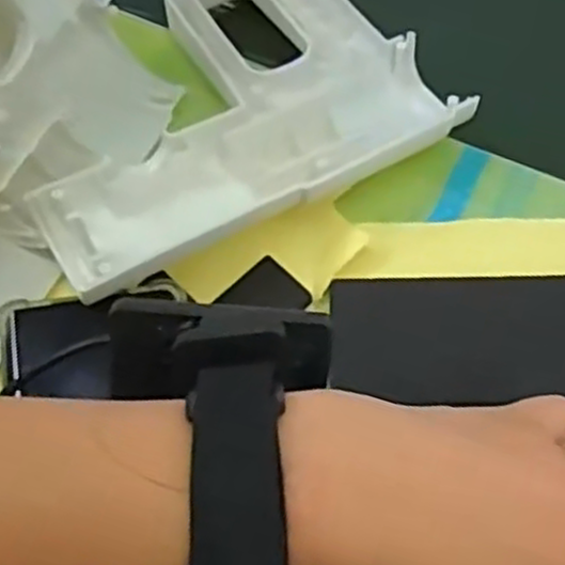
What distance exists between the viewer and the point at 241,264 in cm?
37.6

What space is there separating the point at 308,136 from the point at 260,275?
7.2 cm

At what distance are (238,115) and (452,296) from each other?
0.490ft

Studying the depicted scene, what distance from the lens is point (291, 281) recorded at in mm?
377

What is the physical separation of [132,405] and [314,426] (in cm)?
4.9

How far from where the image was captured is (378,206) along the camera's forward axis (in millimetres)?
394

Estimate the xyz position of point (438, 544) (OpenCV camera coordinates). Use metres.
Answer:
(0.044, 0.073, 0.219)

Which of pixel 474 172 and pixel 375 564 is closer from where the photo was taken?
pixel 375 564

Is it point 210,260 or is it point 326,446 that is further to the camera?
point 210,260

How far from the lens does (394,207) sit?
0.39 meters

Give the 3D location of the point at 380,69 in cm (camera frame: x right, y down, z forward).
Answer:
(5.3, -11.0, 42.4)

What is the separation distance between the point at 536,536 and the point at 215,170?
0.743 feet

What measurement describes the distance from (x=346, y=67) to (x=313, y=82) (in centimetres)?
2.3

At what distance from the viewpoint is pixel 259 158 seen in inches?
14.93

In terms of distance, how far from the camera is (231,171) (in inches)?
15.05

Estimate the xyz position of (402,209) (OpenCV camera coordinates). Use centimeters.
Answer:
(6.0, -3.5, 39.4)

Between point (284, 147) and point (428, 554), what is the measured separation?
0.725 feet

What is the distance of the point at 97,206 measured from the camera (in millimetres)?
379

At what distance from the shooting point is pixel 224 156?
38.1 cm

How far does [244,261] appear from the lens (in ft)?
1.24
